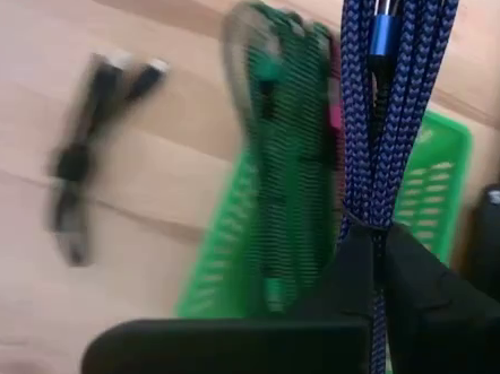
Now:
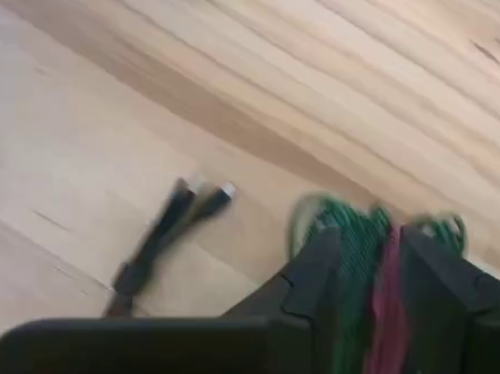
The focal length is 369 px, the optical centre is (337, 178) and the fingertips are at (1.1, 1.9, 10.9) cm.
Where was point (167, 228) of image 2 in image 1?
[97, 108]
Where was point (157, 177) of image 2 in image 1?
[72, 62]
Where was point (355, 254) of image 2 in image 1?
[298, 73]
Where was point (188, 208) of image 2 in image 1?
[116, 85]
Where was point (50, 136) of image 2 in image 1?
out of view
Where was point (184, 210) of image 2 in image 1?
[113, 88]
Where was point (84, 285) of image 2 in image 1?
[16, 186]
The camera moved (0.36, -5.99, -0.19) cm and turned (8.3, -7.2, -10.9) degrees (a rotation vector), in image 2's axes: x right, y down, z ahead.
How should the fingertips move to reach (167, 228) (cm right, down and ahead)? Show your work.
In image 1: (97, 108)
Lens distortion: small
Without the rotation = (97, 108) rotated by (-8.3, 7.2, 10.9) degrees = (173, 129)
Shift in y = 129 − 228 = -99 px
Pixels from centre = 129 − 178 = -49 px
Depth = (focal length × move down − pixels from centre × move ahead) ÷ shift = (369 × (-5.99) − (-49) × (-0.19)) ÷ (-99) = (-2210.31 − 9.31) ÷ (-99) = -2219.62 ÷ (-99) = 22.4 cm
Right of the camera = (x − centre x) × depth ÷ focal length = (167 − 337) × 22.4 ÷ 369 = -10.3 cm
Down from the camera = (y − centre y) × depth ÷ focal length = (228 − 178) × 22.4 ÷ 369 = 3.0 cm
From the fingertips = (right, down, depth) − fingertips = (-10.3, 3.0, 22.4) − (1.1, 1.9, 10.9) = (-11.4, 1.1, 11.5) cm
If I closed now, would that point be between the fingertips? no
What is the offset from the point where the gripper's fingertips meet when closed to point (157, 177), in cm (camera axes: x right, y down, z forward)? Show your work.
In image 1: (72, 62)
Lens distortion: small
Without the rotation = (72, 62) rotated by (-8.3, 7.2, 10.9) degrees = (164, 86)
Shift in y = 86 − 177 = -91 px
Pixels from centre = 86 − 178 = -92 px
Depth = (focal length × move down − pixels from centre × move ahead) ÷ shift = (369 × (-5.99) − (-92) × (-0.19)) ÷ (-91) = (-2210.31 − 17.48) ÷ (-91) = -2227.79 ÷ (-91) = 24.5 cm
Right of the camera = (x − centre x) × depth ÷ focal length = (157 − 337) × 24.5 ÷ 369 = -12.0 cm
Down from the camera = (y − centre y) × depth ÷ focal length = (177 − 178) × 24.5 ÷ 369 = -0.1 cm
From the fingertips = (right, down, depth) − fingertips = (-12.0, -0.1, 24.5) − (1.1, 1.9, 10.9) = (-13.1, -2.0, 13.6) cm
If I closed now, would that point be between the fingertips? no
